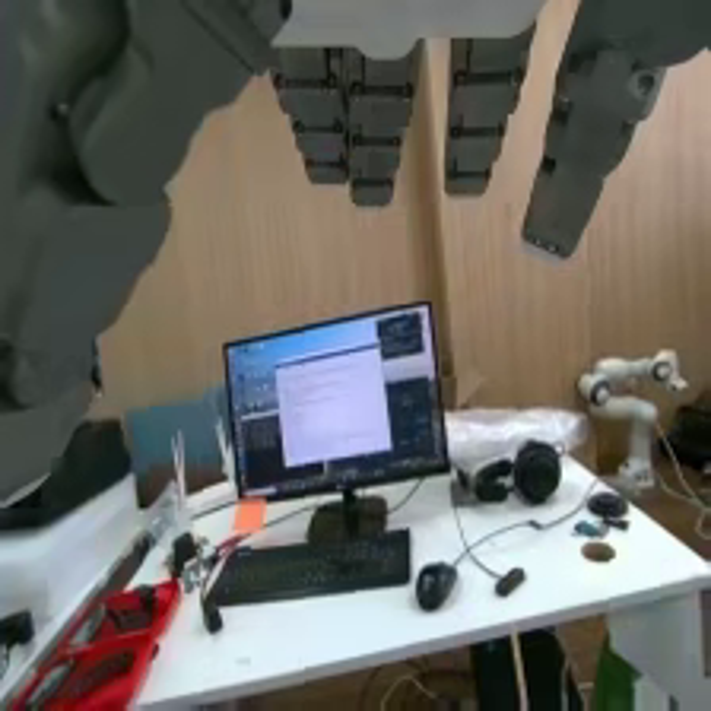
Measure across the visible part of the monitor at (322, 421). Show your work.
True span ≈ 53.5 cm
Edge pixels: (232, 432), (440, 409)
Span in the image = √((440 − 232)² + (432 − 409)²) = 209 px
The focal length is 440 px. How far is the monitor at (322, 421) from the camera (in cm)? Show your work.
Depth = focal length × true span / span in the image = 440 × 53.5 / 209 = 112.6 cm
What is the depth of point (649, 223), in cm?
269.3
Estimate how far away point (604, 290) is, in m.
2.710
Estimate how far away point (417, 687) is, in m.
1.629
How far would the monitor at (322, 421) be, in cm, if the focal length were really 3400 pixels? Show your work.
Depth = focal length × true span / span in the image = 3400 × 53.5 / 209 = 870.3 cm
